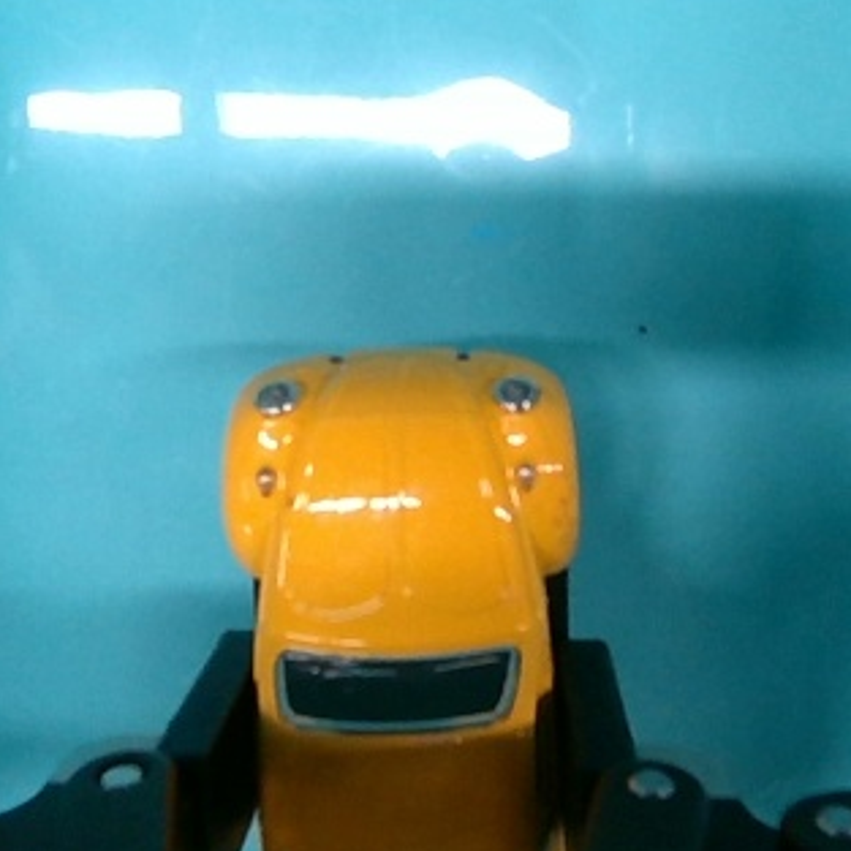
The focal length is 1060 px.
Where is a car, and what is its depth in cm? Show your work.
Pixel: (406, 517)
Edges: (251, 662), (558, 662)
Size in pixels = 558 - 251 = 307 px
Real size ≈ 3.8 cm
Distance from the camera = focal length × real size / size in pixels = 1060 × 3.8 / 307 = 13.1 cm
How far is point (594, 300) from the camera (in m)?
0.180
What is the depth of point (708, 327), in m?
0.180
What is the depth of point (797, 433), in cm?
18.2
